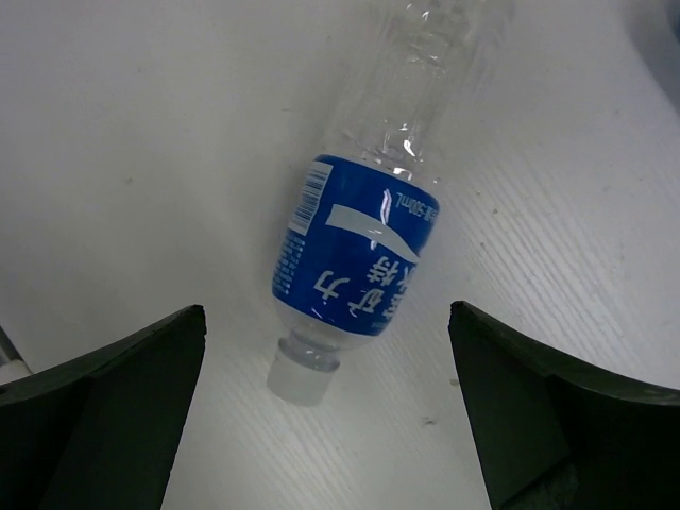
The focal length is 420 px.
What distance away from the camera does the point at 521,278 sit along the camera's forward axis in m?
0.23

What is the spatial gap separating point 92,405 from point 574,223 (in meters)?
0.23

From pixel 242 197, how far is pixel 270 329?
7.7 cm

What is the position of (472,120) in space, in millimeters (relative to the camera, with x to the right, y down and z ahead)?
(72, -76, 230)

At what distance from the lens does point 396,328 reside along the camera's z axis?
0.775 feet

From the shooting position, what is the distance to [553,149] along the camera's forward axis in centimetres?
22.9

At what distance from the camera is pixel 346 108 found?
23.3cm

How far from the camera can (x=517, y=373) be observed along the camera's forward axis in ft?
0.30

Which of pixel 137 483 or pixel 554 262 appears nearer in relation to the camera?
pixel 137 483

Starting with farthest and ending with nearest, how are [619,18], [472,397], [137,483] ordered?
[619,18], [472,397], [137,483]

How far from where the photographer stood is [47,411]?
70mm

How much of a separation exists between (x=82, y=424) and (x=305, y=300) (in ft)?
0.35

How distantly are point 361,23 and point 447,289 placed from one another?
0.15 m

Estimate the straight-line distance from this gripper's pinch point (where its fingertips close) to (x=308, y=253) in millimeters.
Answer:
37

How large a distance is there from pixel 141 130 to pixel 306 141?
0.10 meters

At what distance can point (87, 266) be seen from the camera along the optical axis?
243 millimetres

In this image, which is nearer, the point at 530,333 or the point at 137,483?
the point at 137,483

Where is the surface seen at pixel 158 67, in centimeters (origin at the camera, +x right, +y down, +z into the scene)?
(-10.4, -10.8, 23.6)

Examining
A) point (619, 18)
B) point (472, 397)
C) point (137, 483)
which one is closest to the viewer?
point (137, 483)

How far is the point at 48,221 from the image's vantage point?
243mm

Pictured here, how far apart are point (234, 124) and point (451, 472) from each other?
0.23m

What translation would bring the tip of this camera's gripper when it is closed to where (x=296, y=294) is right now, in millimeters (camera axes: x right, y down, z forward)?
(-14, -3, 32)

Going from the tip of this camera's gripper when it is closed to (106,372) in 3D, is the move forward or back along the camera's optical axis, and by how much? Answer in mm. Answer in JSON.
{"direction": "back", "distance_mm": 61}

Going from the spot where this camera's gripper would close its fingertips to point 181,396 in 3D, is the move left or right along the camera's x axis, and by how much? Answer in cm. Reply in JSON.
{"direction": "left", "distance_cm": 4.3}

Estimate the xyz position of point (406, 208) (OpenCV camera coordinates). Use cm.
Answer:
(2.7, -2.1, 17.6)

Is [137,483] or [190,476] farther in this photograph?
[190,476]

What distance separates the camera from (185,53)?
235mm
